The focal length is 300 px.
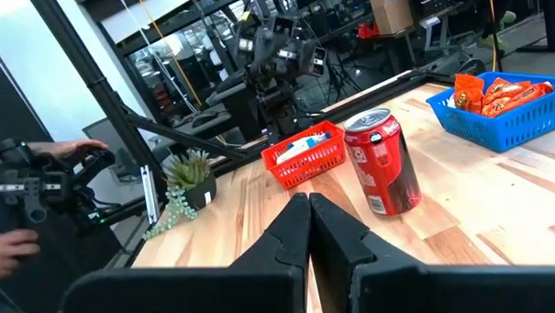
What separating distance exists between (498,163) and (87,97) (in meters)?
3.83

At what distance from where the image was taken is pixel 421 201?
0.37 m

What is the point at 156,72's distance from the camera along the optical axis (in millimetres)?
3626

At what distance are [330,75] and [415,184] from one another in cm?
339.3

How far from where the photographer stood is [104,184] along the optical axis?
3.30 metres

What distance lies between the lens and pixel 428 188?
38.1 cm

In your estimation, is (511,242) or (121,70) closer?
(511,242)

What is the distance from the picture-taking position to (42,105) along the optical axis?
2788 mm

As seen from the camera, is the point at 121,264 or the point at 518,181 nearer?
the point at 518,181

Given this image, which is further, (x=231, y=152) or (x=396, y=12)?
(x=396, y=12)

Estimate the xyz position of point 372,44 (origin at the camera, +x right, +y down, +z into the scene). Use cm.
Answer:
(94.3, -110.5, 290.6)

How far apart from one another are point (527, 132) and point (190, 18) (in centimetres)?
373.9

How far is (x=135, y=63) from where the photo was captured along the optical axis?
3614mm

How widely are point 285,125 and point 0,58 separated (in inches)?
109.05

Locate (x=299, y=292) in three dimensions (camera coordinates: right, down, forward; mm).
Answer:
(3, 17, 37)

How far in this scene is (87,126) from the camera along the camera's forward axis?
3.21m

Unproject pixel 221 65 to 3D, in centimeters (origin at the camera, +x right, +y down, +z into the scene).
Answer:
(-46.3, -75.7, 248.2)

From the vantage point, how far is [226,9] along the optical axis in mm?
3434

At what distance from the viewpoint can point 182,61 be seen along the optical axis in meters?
3.54

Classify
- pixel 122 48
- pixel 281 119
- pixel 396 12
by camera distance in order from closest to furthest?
pixel 281 119, pixel 396 12, pixel 122 48

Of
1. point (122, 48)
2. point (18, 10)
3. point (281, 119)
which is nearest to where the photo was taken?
point (281, 119)

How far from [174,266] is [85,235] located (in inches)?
19.26

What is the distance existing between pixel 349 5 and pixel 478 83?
326.5 centimetres
